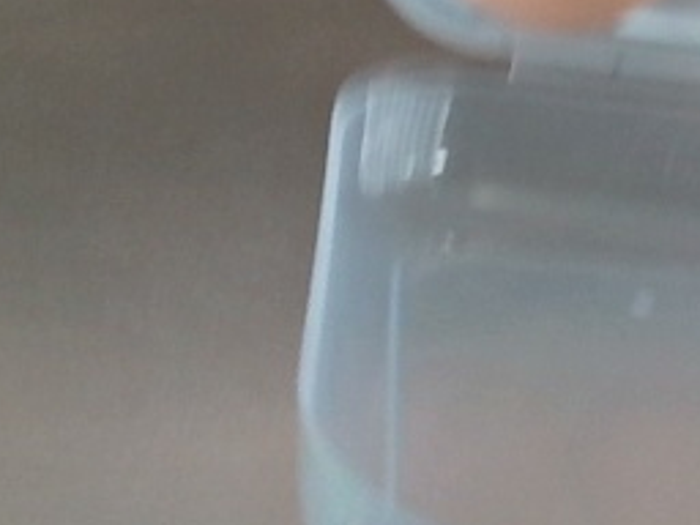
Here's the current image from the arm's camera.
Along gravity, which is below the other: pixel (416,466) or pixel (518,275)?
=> Pixel (518,275)
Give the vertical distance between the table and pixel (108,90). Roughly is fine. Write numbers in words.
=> Zero centimetres
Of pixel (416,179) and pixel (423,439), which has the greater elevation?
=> Pixel (423,439)
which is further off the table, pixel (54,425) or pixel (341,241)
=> Pixel (341,241)
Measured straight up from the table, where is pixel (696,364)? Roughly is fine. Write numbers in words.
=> Three centimetres
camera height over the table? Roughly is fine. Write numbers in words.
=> Nineteen centimetres
